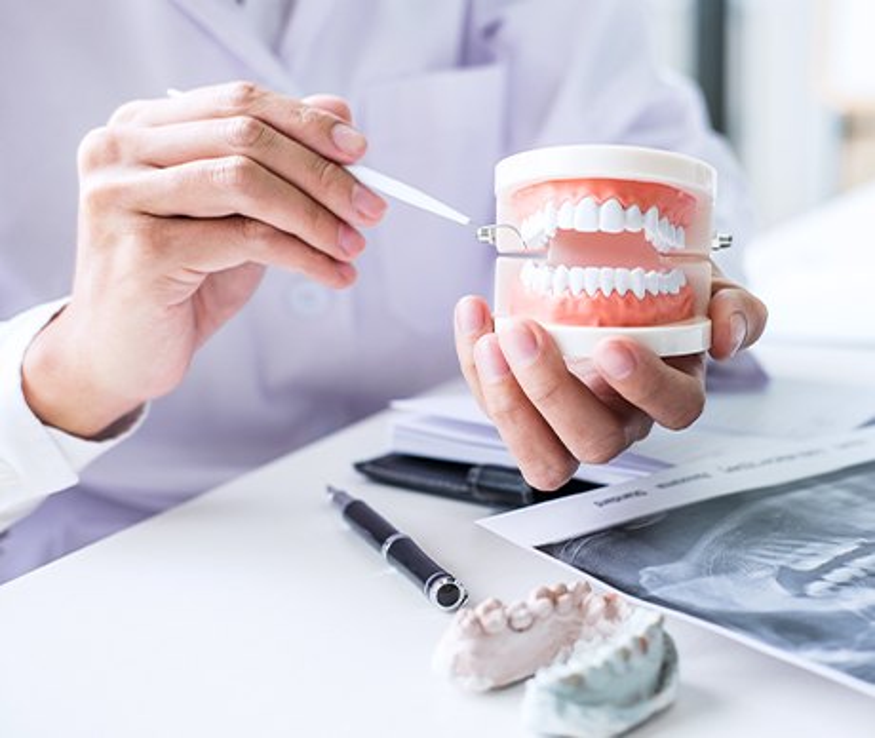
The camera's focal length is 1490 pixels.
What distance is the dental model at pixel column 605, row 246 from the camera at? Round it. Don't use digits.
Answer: twenty inches
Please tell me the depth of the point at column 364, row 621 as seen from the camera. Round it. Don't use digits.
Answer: eighteen inches
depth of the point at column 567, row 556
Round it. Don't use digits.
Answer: eighteen inches
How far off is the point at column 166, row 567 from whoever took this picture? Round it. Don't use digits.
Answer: nineteen inches
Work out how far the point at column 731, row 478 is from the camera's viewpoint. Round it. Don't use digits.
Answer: twenty inches
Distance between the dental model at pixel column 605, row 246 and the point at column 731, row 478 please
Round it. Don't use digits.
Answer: four inches
